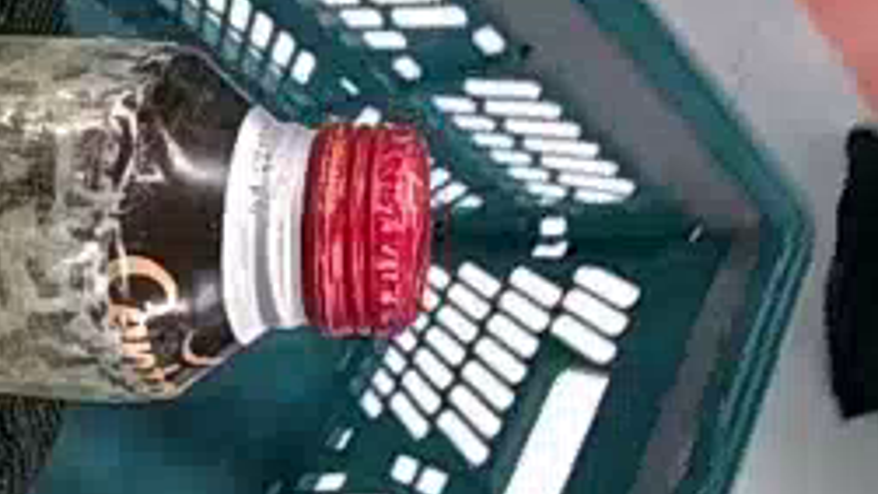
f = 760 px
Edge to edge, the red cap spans 23 mm.
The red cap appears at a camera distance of 135 mm.
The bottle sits 129 mm from the camera.
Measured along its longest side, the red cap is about 38 mm.
